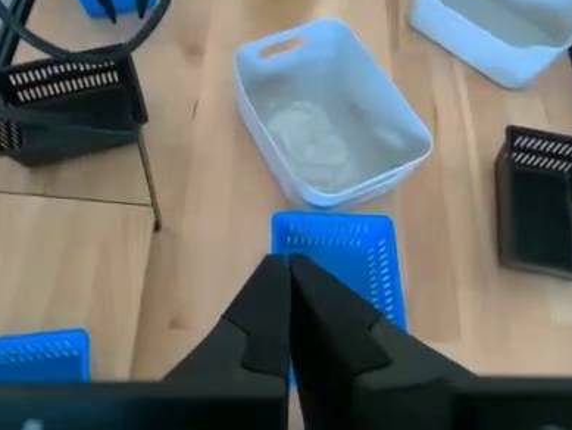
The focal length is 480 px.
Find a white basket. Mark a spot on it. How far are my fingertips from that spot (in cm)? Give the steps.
Where the fingertips would meet: pixel (279, 281), depth ≈ 10.9 cm
White basket: pixel (341, 136), depth ≈ 54.7 cm
Forward = object depth - fingertip depth = 54.7 - 10.9 = 43.8 cm
Right of the fingertips ≈ 11.4 cm
Down from the fingertips ≈ -9.1 cm
Straight-line distance = √(forward² + right² + down²) = √(43.8² + 11.4² + (-9.1)²) = 46.2 cm
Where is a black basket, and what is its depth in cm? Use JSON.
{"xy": [560, 214], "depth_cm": 52.6}
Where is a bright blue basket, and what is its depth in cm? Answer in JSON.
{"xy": [347, 242], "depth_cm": 47.2}
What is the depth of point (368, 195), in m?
0.484
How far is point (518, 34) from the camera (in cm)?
63.4
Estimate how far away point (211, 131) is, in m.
0.539
